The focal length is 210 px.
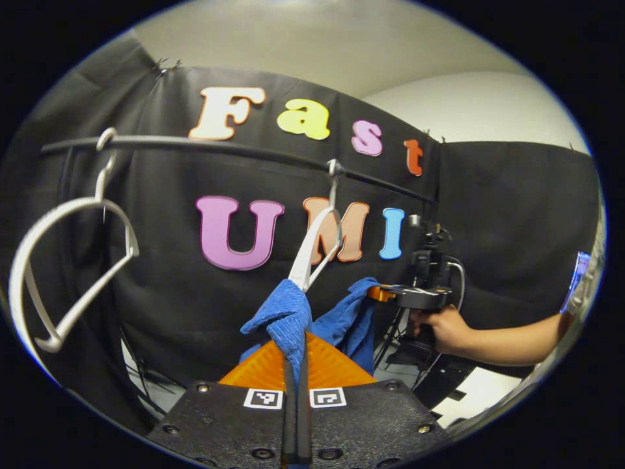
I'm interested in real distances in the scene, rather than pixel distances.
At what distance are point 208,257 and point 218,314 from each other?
0.846 feet

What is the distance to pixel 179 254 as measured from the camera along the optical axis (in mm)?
605

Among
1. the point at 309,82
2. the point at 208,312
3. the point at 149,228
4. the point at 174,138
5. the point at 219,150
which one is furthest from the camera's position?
the point at 309,82

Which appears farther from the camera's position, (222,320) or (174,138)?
(222,320)

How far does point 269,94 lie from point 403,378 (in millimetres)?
2024

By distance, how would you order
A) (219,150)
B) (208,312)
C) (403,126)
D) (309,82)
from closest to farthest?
(219,150)
(208,312)
(309,82)
(403,126)

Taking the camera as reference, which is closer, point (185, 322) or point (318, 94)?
point (185, 322)

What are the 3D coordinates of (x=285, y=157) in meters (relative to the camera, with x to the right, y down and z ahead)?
(-0.036, -0.121, 0.268)

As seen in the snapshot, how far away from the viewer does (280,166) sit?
2.461ft

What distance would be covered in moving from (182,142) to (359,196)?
0.83m

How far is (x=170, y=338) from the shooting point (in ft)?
1.91

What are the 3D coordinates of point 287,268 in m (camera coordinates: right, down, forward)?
(-0.099, 0.154, 0.812)

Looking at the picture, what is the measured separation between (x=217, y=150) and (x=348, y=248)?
2.494 feet

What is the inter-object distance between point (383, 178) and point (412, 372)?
1506 millimetres

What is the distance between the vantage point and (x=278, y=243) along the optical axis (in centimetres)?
78.1

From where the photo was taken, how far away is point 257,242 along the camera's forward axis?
2.423 ft

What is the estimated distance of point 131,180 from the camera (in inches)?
19.30

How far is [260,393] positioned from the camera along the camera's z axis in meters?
0.06

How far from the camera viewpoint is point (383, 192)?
3.197 ft

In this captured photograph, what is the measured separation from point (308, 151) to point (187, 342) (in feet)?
3.35

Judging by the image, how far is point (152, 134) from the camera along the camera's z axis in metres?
0.51

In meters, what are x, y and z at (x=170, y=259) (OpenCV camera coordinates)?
(-0.482, 0.096, 0.589)
